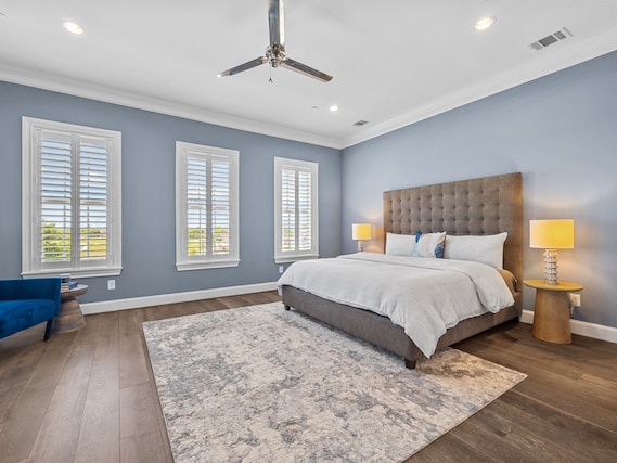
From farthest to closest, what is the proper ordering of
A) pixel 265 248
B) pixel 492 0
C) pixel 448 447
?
pixel 265 248 > pixel 492 0 > pixel 448 447

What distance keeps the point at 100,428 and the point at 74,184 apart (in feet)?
10.2

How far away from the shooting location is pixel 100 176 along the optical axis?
363 centimetres

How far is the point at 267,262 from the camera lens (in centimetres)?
512

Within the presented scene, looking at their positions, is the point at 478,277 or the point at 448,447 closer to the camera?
the point at 448,447

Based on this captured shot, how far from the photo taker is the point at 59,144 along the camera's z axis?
11.1 feet

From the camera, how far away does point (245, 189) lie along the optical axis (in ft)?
15.9

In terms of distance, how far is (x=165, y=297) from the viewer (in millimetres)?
4104

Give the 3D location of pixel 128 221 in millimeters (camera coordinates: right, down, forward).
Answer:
(-2496, -136, 3826)

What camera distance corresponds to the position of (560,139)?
3218 millimetres

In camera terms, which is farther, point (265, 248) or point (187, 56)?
point (265, 248)

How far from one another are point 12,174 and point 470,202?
221 inches

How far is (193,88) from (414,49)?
271 cm

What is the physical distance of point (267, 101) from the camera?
414 centimetres

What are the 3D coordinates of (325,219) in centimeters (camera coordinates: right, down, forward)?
(34, -25, 595)

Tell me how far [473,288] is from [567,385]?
889 millimetres

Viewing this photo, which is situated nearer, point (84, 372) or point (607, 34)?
point (84, 372)

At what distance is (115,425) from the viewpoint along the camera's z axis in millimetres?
1573

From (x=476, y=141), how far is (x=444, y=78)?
0.94 m

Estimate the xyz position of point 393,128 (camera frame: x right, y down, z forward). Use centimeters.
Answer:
(144, -178, 502)

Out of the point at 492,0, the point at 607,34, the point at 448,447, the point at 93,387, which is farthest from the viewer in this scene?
the point at 607,34

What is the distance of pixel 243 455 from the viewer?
4.52 ft

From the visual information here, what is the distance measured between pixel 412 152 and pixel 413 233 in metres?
1.32
